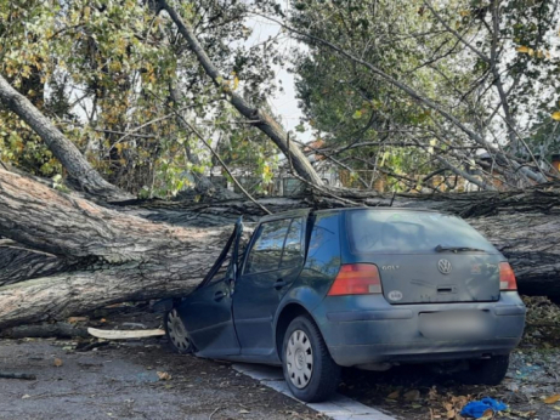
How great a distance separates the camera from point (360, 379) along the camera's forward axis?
6.85 m

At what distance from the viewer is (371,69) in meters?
12.1

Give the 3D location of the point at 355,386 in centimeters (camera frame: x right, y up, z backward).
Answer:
(68, -159, -667)

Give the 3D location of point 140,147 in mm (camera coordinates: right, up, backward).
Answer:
(-2603, 1166, -13818)

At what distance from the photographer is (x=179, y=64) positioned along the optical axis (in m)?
13.9

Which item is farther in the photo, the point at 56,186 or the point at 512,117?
the point at 512,117

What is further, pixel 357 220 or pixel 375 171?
pixel 375 171

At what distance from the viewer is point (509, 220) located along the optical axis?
8.31 meters

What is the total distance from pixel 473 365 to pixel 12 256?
6497mm

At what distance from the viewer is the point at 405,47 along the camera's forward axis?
536 inches

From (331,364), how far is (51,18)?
694 cm

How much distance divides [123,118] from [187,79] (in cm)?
258

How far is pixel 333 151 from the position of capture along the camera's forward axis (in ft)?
38.2

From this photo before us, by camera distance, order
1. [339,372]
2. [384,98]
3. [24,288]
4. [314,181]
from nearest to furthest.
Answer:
[339,372], [24,288], [314,181], [384,98]

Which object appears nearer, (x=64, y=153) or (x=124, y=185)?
(x=64, y=153)

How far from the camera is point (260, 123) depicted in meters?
11.1

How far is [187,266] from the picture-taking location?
28.2 feet

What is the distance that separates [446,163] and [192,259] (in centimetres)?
453

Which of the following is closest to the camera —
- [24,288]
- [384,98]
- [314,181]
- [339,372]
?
[339,372]

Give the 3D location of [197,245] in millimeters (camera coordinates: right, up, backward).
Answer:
(-975, -423, -8754)

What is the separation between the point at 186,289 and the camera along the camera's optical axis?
862 cm

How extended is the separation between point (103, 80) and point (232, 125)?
342 centimetres

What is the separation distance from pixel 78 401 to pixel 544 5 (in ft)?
32.3
